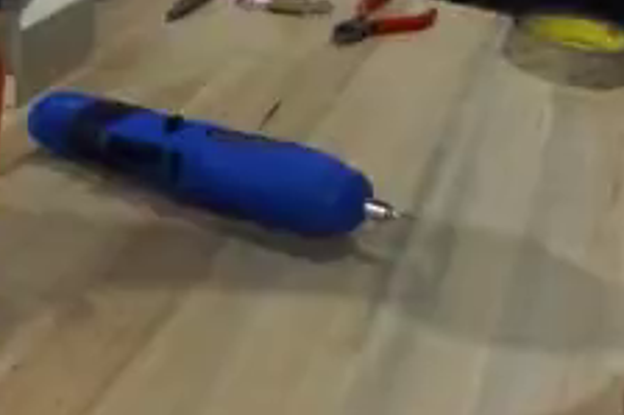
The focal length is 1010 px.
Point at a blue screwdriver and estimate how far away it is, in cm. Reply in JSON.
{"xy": [249, 176], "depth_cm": 54.4}
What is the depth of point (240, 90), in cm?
72.5
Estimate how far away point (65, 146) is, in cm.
59.6
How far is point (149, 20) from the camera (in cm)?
82.6
